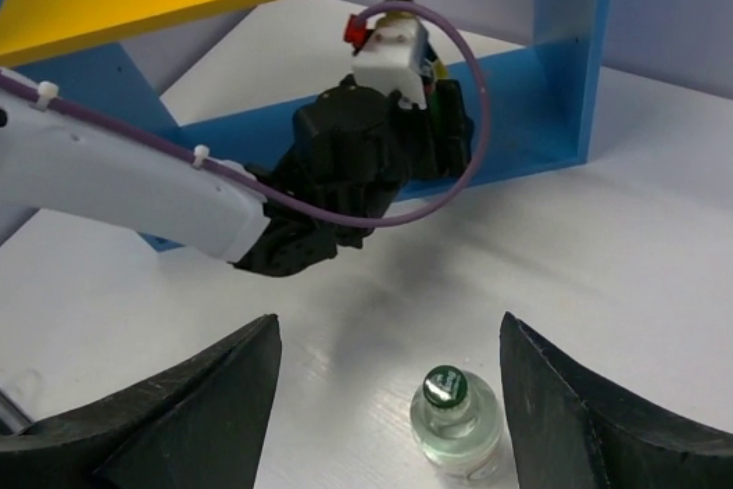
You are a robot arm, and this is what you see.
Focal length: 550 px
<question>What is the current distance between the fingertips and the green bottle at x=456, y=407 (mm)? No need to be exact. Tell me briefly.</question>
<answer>About 193mm from the green bottle at x=456, y=407.</answer>
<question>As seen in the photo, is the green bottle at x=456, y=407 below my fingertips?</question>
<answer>Yes.</answer>
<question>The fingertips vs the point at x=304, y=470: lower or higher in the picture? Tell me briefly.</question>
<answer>The fingertips are higher in the picture.</answer>
